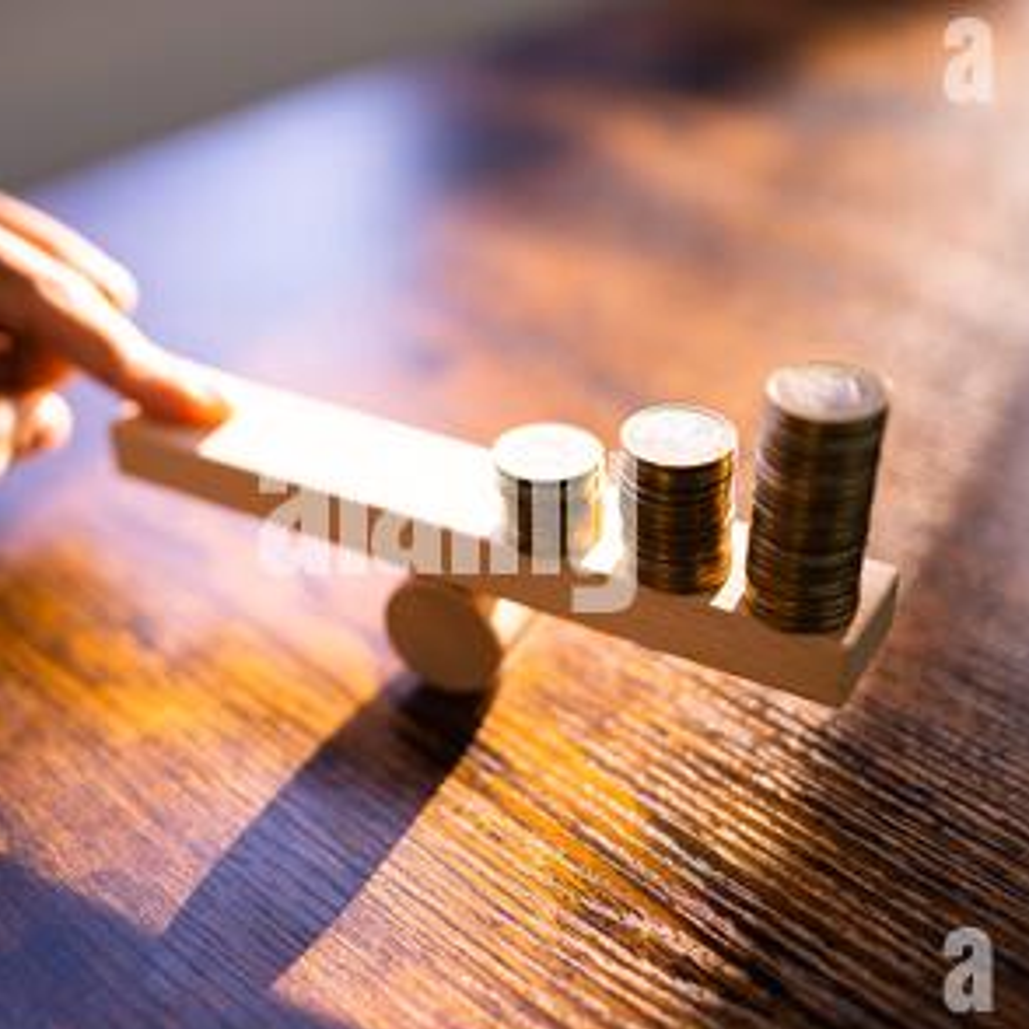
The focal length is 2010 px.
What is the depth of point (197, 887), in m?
0.39
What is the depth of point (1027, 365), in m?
0.52
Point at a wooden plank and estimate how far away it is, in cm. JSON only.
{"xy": [463, 533], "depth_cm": 40.7}
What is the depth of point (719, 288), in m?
0.57
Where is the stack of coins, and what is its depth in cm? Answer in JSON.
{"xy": [813, 495], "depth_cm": 36.3}
